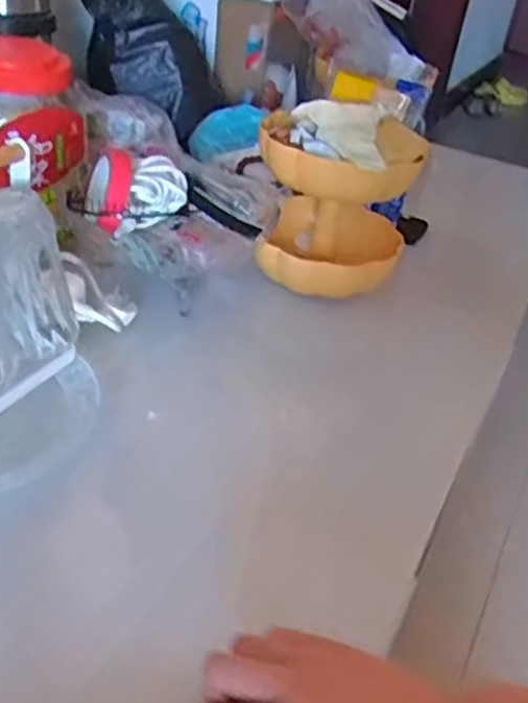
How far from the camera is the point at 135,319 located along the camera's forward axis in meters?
0.735

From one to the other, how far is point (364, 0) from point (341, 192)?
416 mm

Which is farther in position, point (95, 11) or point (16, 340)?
point (95, 11)

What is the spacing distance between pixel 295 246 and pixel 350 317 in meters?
0.136

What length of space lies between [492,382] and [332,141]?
2.574ft

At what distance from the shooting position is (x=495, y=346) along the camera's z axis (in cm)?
134.1

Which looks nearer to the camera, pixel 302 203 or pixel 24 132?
pixel 24 132

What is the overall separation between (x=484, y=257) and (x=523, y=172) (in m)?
0.216

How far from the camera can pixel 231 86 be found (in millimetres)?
1224

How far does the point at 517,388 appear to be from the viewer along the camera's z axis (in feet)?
5.903

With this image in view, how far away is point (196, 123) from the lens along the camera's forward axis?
1.064 m

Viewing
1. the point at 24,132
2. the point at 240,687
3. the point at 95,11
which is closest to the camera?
the point at 240,687

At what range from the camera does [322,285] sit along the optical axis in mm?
806

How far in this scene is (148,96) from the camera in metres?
0.977

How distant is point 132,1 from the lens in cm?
95.7

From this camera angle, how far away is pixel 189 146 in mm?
1021

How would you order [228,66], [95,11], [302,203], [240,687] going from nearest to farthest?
[240,687]
[302,203]
[95,11]
[228,66]

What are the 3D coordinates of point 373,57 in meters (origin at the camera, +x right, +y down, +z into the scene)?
(0.162, -0.437, 1.062)

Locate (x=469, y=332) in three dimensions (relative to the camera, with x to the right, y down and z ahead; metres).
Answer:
(0.371, -0.037, 1.332)

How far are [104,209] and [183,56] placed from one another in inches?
17.30

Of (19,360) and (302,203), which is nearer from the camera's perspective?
(19,360)

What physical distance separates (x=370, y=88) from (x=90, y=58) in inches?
18.09

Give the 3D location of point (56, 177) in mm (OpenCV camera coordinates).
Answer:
(-227, -191, 778)
